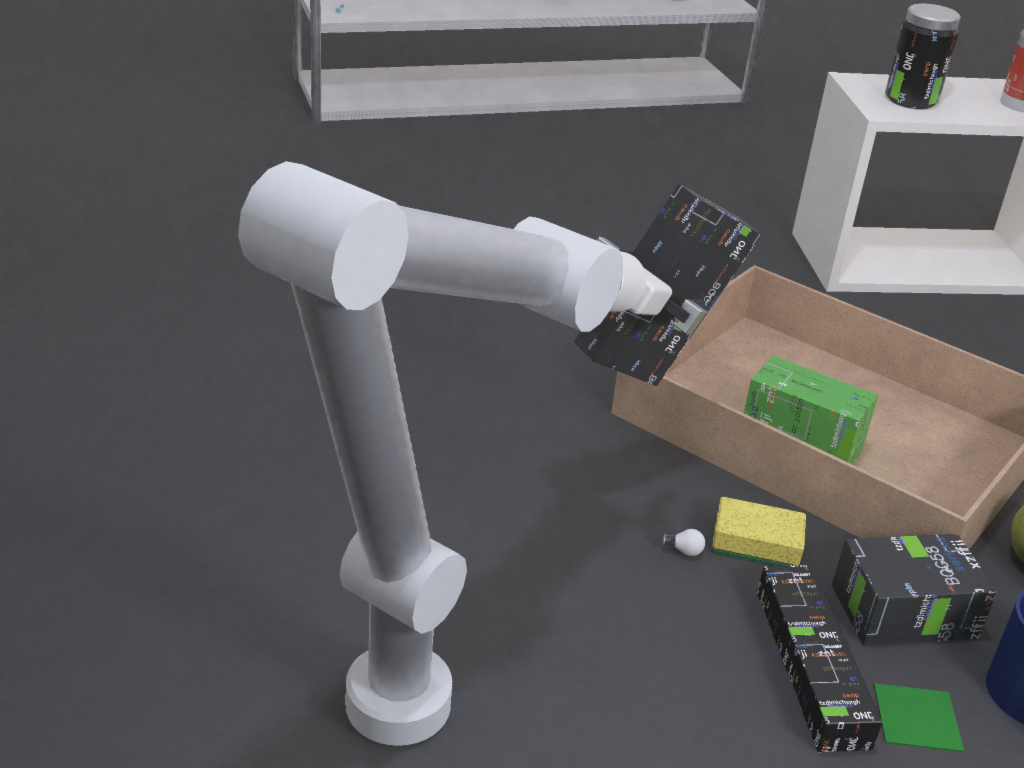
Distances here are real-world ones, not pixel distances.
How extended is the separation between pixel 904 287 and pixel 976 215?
31.5cm

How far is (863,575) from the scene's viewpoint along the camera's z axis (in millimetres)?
1167

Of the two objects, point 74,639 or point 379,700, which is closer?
point 379,700

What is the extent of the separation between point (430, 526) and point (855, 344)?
0.608 meters

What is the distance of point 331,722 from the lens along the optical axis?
1.052 meters

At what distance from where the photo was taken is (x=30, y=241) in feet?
5.478

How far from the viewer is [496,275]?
854 millimetres

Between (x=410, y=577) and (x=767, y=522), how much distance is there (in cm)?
45.3

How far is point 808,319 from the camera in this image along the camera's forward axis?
1.586m

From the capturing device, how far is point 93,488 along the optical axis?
1.272 meters

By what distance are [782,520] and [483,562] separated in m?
0.299

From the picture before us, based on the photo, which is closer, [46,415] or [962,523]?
[962,523]

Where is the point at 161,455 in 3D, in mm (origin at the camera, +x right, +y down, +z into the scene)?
(-362, 74, 1324)

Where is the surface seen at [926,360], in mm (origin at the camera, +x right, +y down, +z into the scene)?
(487, -28, 1507)

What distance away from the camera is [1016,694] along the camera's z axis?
110.2cm

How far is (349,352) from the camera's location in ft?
2.554

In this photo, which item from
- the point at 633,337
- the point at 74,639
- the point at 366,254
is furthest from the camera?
the point at 633,337
